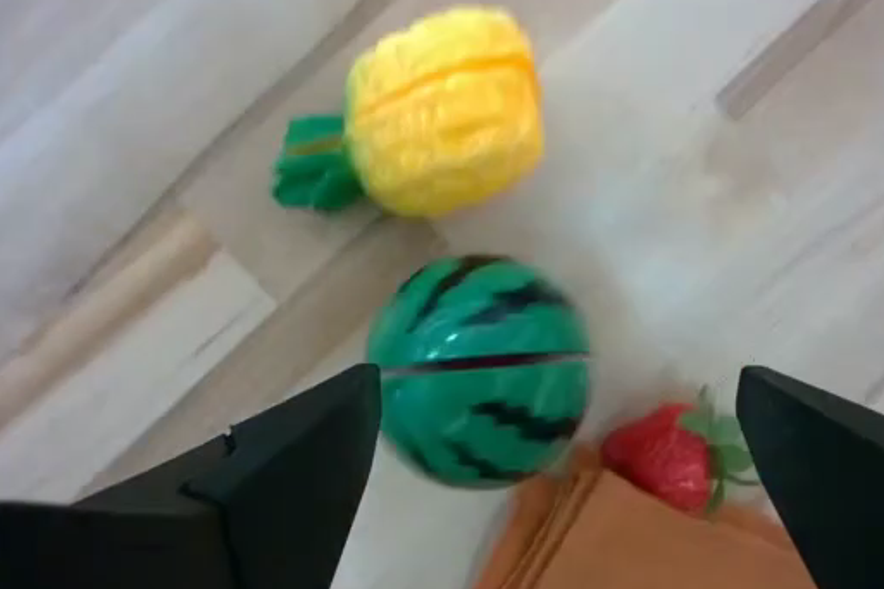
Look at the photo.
Prompt: would the yellow fruit be more than 87 mm across
A. No B. Yes
Response: A

Prompt: Distance between the yellow fruit near (x=443, y=93) and the striped green toy watermelon near (x=478, y=338) please
A. 259 mm B. 545 mm C. 123 mm D. 58 mm
Response: D

Prompt: Which is farther out, the yellow fruit or the small strawberry?
A. the yellow fruit B. the small strawberry
Response: B

